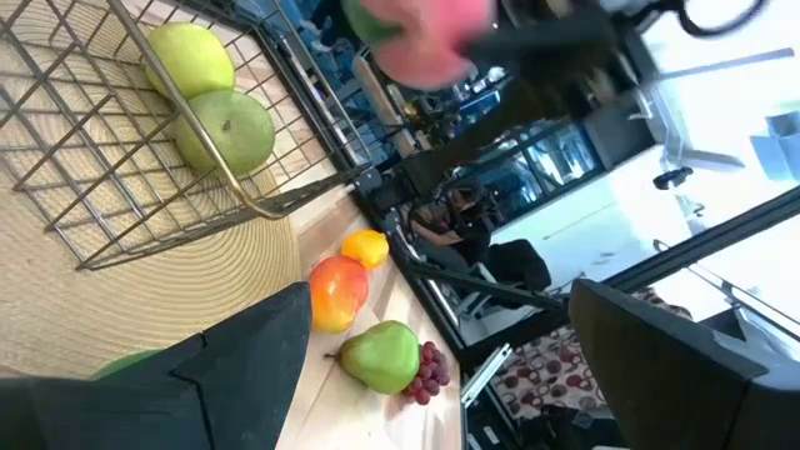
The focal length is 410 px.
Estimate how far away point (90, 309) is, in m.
0.220
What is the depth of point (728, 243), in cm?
63.8
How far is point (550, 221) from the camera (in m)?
4.175
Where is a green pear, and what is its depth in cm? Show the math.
Pixel: (379, 355)
Endpoints: (360, 379), (409, 330)
Span in the image = √((409 - 360)² + (379 - 330)²) = 69 px
Physical span ≈ 7.2 cm
Depth = focal length · physical span / span in the image = 410 · 7.2 / 69 = 42.8 cm
